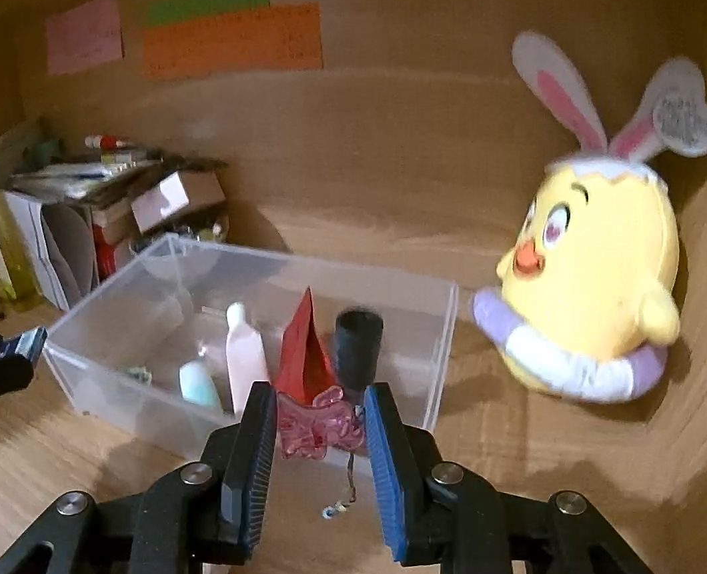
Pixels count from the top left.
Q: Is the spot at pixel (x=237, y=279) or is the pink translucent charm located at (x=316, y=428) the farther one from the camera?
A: spot at pixel (x=237, y=279)
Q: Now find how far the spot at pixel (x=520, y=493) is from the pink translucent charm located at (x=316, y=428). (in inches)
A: 7.1
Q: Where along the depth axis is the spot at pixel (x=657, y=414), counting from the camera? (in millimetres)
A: 245
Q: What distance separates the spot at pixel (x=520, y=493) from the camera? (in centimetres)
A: 22.6
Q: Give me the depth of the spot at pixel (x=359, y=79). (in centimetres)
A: 33.6
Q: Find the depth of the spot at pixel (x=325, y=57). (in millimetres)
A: 332
